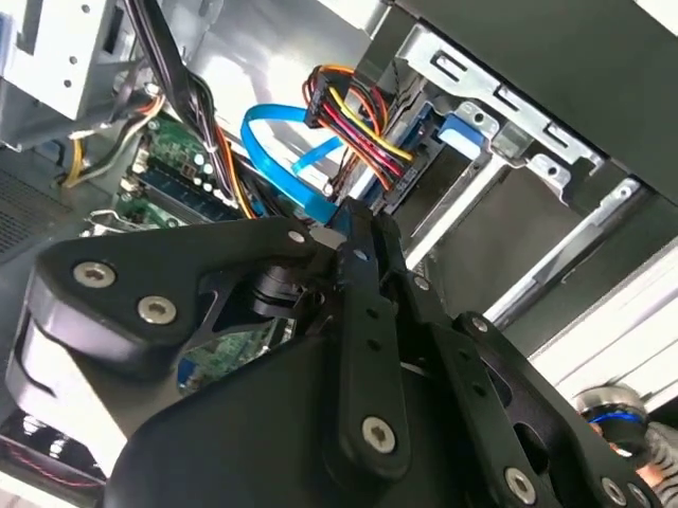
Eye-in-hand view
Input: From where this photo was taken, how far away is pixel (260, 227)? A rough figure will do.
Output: around 11 cm
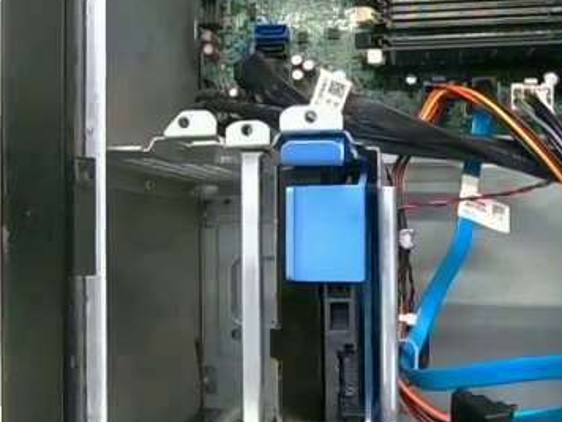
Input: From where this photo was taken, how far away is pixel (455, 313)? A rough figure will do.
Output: around 32 cm
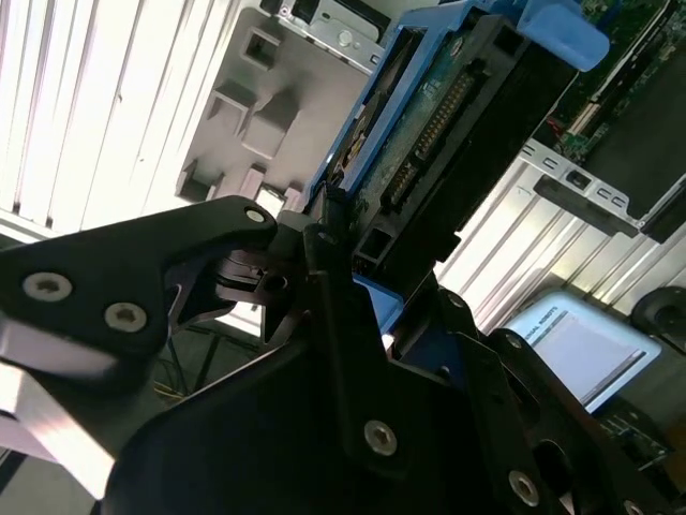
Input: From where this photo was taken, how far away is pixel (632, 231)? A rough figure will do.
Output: around 36 cm
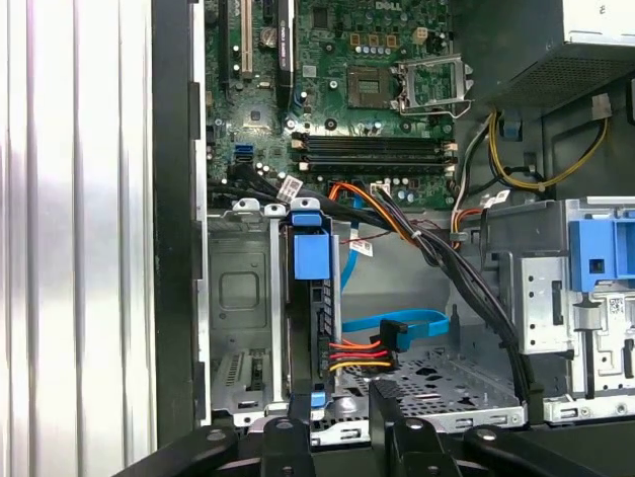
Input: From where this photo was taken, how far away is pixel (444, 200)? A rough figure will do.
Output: around 40 cm
